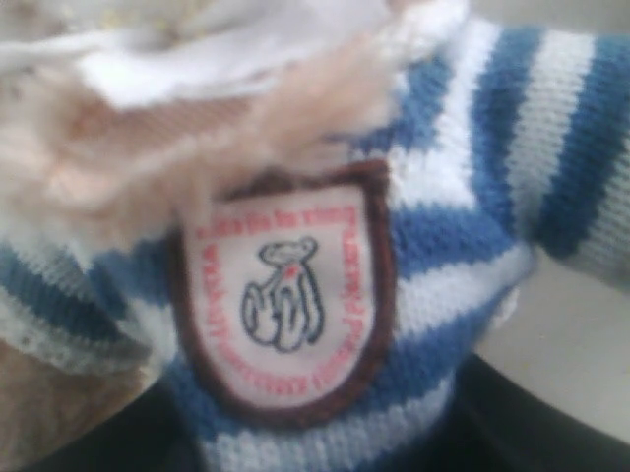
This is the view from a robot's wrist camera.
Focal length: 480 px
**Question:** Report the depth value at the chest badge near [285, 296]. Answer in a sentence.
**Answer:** The distance between the lens and the chest badge near [285, 296] is 6.2 centimeters.

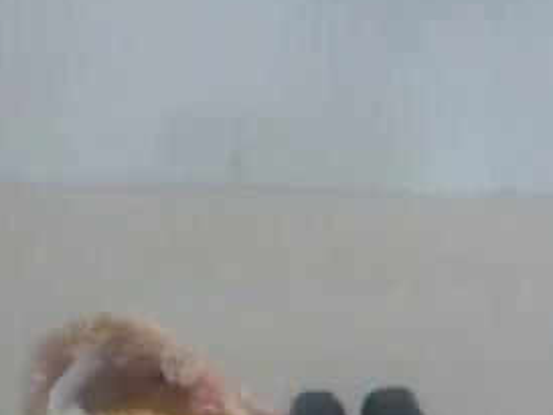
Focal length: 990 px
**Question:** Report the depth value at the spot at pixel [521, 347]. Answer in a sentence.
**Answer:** The distance between the lens and the spot at pixel [521, 347] is 57.1 centimeters.

